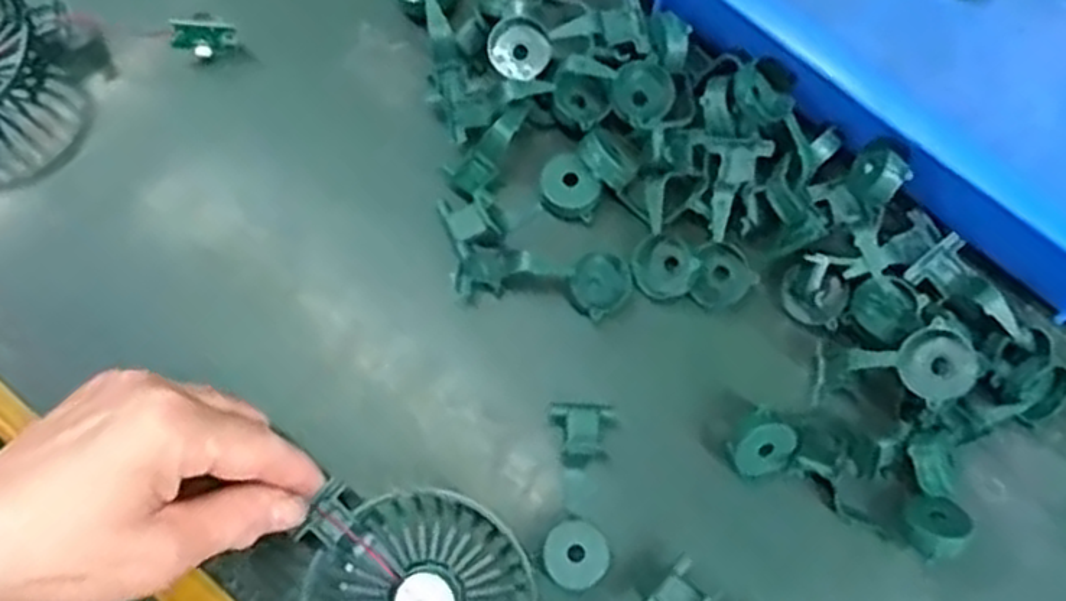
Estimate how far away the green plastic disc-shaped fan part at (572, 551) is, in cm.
39.8
